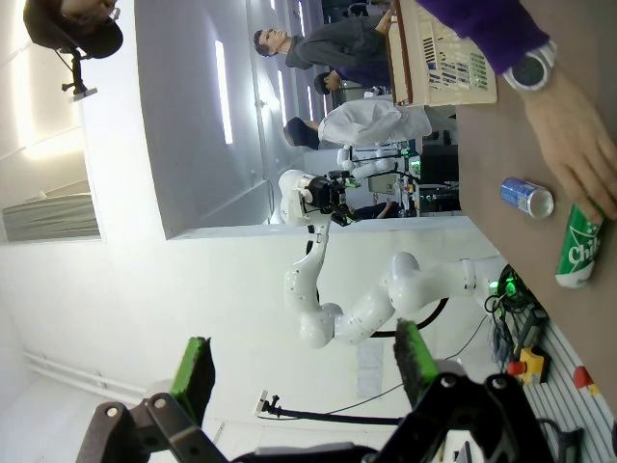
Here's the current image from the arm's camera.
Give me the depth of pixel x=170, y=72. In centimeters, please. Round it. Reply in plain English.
Pixel x=170, y=72 has a depth from the camera of 226cm.
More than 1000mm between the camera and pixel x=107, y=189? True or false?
True.
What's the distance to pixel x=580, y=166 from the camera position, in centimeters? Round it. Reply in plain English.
Pixel x=580, y=166 lies at roughly 29cm from the camera.
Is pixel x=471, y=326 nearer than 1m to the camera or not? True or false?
False.
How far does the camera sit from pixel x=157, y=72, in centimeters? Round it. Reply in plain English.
From where the picture was taken, pixel x=157, y=72 is about 211cm away.
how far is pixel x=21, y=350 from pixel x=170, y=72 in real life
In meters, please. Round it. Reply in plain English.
From pixel x=170, y=72 to pixel x=21, y=350 it is 3.79m.
